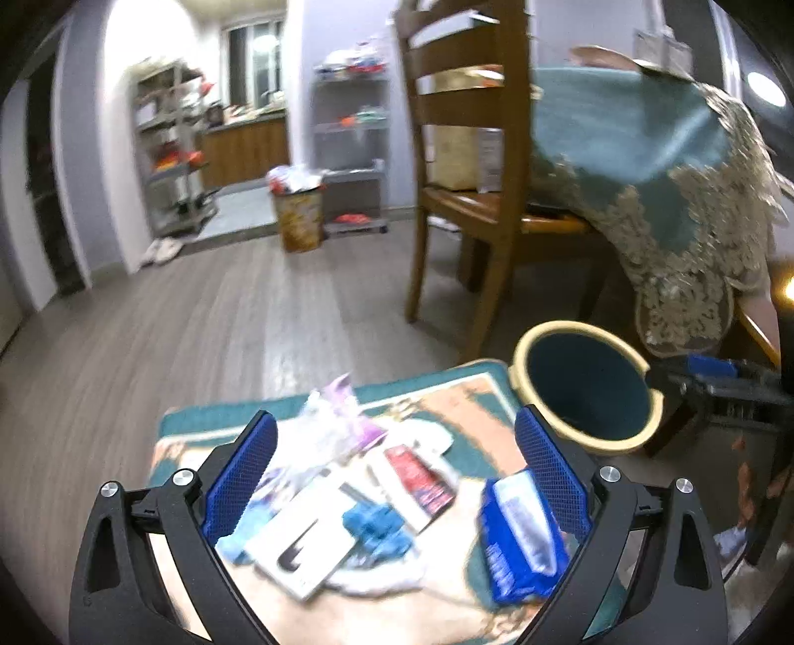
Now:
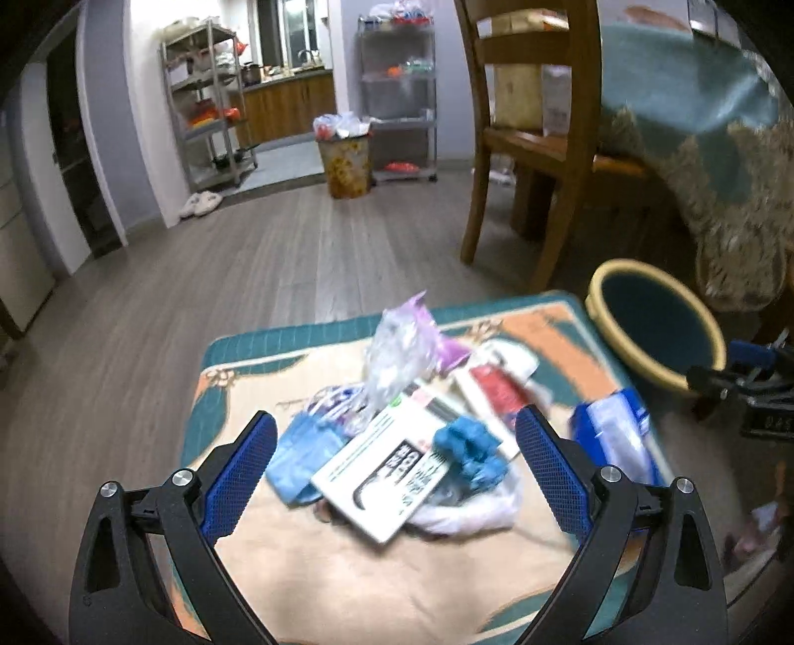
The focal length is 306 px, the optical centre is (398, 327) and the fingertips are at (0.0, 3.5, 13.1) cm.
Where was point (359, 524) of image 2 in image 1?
[283, 584]
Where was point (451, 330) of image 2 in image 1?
[373, 409]
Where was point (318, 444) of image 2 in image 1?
[248, 518]
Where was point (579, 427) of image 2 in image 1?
[488, 500]
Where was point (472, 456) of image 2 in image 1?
[372, 535]
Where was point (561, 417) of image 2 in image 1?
[474, 489]
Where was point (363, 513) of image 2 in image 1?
[287, 575]
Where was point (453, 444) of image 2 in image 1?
[354, 525]
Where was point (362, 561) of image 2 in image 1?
[293, 611]
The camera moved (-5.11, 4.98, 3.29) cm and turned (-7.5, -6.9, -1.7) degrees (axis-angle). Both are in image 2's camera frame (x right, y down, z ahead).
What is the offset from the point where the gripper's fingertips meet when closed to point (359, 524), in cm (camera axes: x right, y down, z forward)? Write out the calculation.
Match in image 1: (283, 584)
Lens distortion: too large to triangulate
Depth: about 17.0 cm
Right of the camera: about -2.6 cm
Down from the camera: about 13.0 cm
Offset = (right, down, depth) - fingertips = (-2.6, 13.0, 17.0) - (0.0, 3.5, 13.1) = (-2.6, 9.5, 3.9) cm
Between the fingers? no
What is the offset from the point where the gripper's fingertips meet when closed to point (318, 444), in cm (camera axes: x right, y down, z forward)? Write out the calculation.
Match in image 1: (248, 518)
Lens distortion: too large to triangulate
Depth: about 22.3 cm
Right of the camera: about -6.3 cm
Down from the camera: about 9.2 cm
Offset = (right, down, depth) - fingertips = (-6.3, 9.2, 22.3) - (0.0, 3.5, 13.1) = (-6.3, 5.7, 9.2) cm
Between the fingers? no
